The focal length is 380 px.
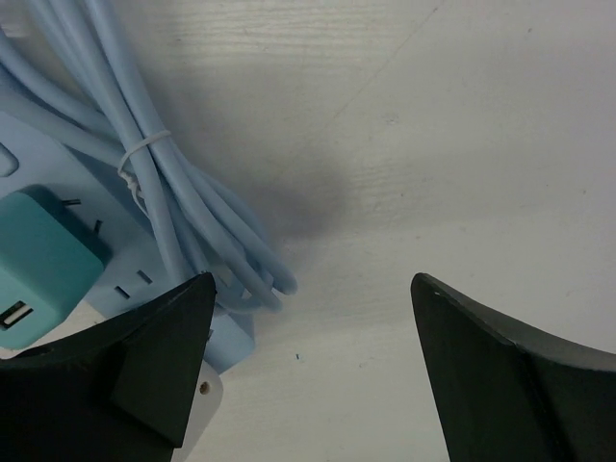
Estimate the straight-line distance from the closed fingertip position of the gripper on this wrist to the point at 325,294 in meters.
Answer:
0.068

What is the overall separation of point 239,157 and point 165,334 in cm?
9.8

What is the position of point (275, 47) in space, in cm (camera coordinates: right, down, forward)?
(-1.7, -8.1, 16.0)

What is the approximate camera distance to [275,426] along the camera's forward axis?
0.829 feet

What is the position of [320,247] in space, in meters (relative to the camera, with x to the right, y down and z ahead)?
(0.002, 0.006, 0.202)

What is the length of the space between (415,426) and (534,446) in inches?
9.28

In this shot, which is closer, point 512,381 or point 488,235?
point 512,381

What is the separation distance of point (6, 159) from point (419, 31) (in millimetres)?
173

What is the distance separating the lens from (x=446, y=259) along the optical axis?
0.220 meters

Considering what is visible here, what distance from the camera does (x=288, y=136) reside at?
6.93 inches

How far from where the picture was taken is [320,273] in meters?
0.209

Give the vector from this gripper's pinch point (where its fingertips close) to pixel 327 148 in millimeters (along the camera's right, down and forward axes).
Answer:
(7, -60, 32)

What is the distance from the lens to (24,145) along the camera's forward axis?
0.134m

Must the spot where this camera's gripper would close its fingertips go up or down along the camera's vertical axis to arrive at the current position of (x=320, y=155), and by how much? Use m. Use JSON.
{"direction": "up", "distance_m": 0.057}

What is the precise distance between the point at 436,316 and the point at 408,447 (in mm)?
220

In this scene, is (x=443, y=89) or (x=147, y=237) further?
(x=443, y=89)

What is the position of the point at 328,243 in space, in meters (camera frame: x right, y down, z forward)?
(0.007, 0.003, 0.202)

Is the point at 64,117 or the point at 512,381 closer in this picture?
the point at 512,381

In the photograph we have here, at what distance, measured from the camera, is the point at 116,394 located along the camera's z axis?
7.8 cm

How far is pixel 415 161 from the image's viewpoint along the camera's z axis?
192 millimetres

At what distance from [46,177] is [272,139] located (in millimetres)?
91

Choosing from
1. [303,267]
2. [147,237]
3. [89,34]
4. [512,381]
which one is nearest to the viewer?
[512,381]

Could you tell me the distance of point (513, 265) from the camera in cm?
23.2

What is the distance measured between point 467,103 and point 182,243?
0.487 ft

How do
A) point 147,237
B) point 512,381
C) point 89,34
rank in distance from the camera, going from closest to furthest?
point 512,381 → point 89,34 → point 147,237

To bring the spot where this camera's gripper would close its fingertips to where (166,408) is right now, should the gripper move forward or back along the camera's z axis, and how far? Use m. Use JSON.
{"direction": "back", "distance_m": 0.047}

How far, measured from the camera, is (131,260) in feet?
0.525
